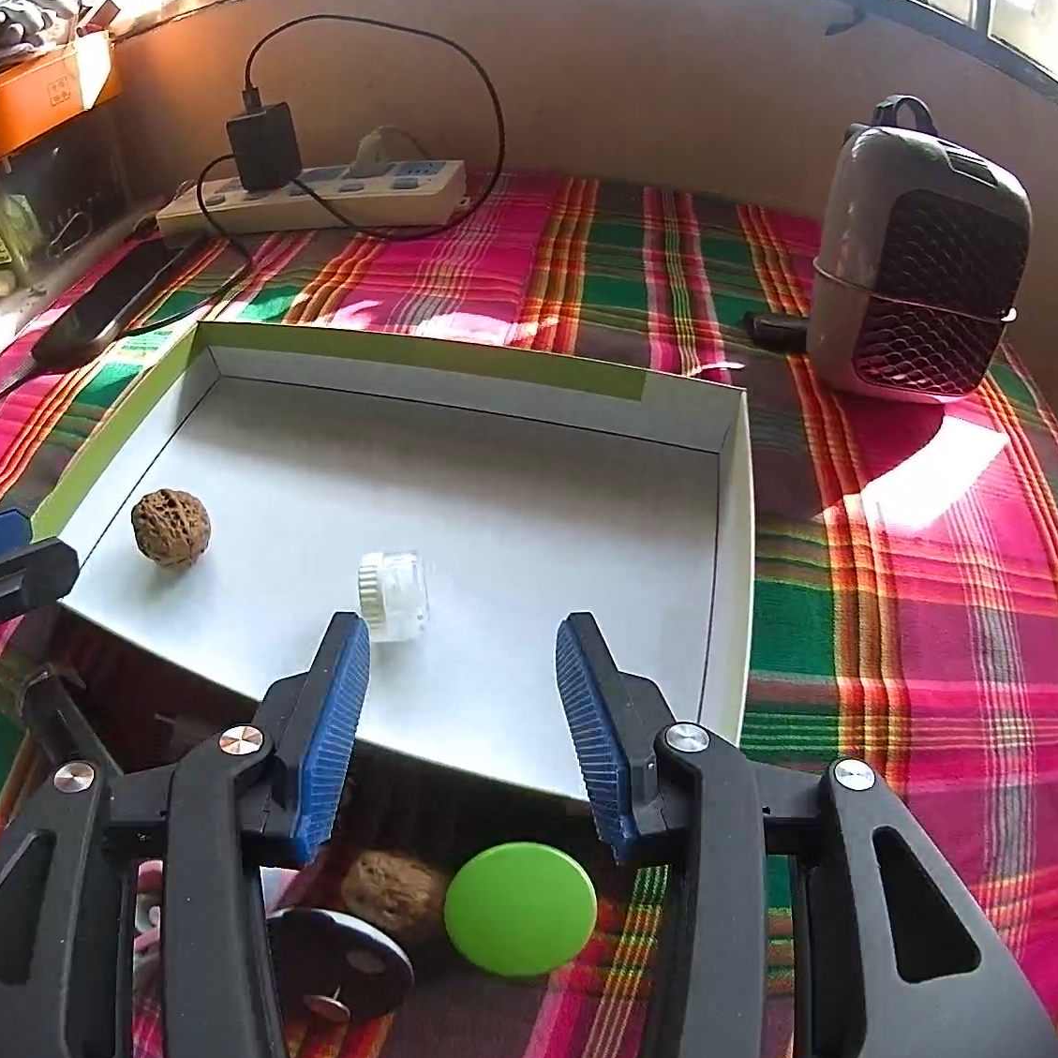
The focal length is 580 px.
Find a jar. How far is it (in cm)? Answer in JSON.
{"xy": [394, 595], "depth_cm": 15.9}
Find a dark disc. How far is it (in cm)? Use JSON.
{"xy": [339, 958], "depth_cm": 9.9}
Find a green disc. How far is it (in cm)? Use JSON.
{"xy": [519, 907], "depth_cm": 10.1}
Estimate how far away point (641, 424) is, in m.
0.214
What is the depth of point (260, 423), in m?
0.246
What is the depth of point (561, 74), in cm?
36.3
